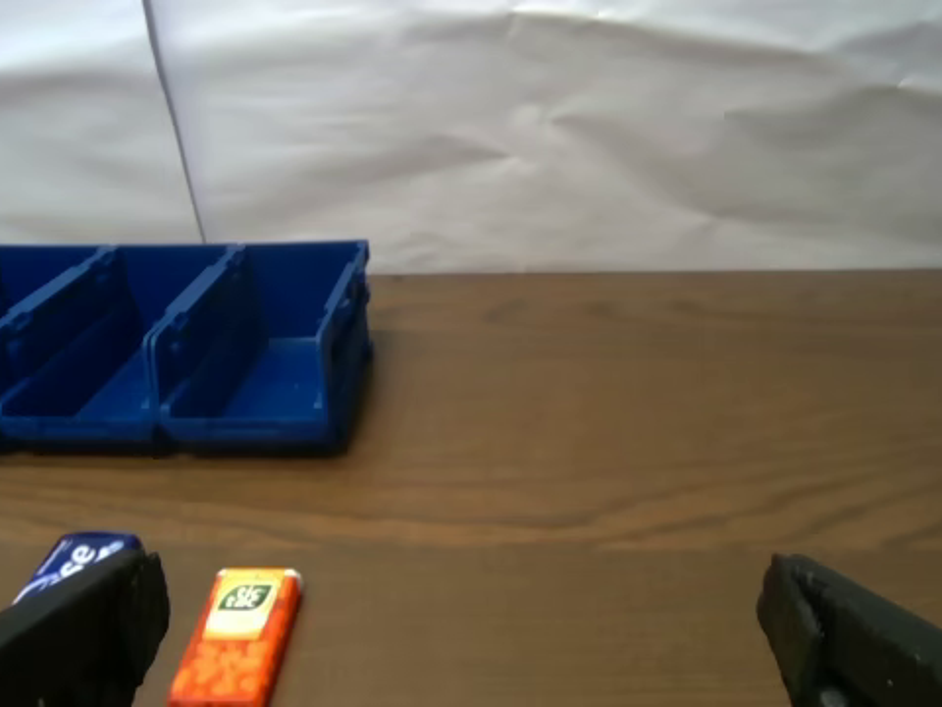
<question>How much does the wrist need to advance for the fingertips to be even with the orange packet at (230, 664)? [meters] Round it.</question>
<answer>0.09 m</answer>
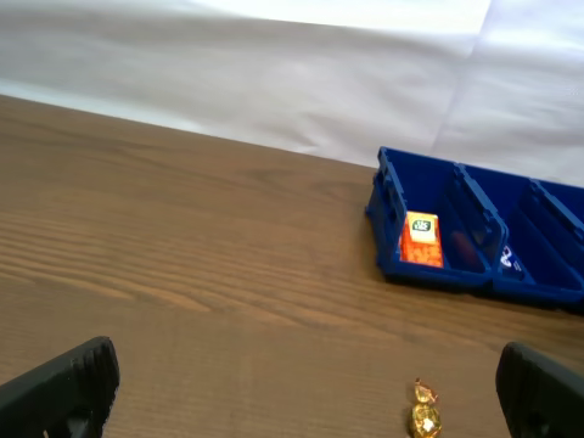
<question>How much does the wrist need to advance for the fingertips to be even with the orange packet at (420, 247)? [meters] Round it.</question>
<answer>0.27 m</answer>
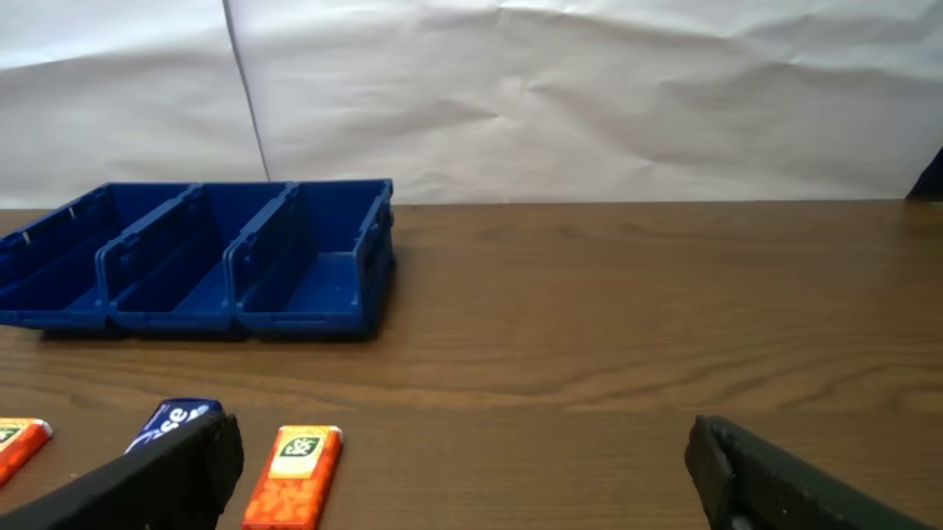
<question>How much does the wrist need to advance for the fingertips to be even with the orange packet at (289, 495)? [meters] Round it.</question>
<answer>0.09 m</answer>
